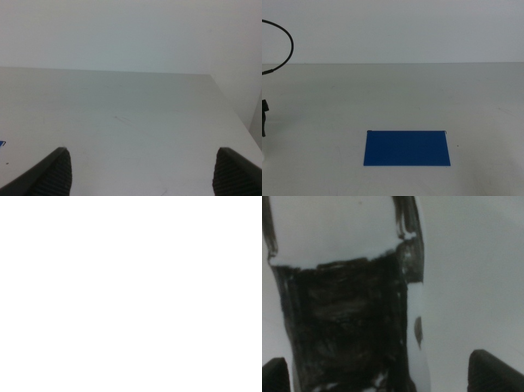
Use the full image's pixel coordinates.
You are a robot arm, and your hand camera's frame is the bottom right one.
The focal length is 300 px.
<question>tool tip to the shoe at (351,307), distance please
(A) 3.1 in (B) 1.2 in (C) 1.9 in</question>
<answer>C</answer>
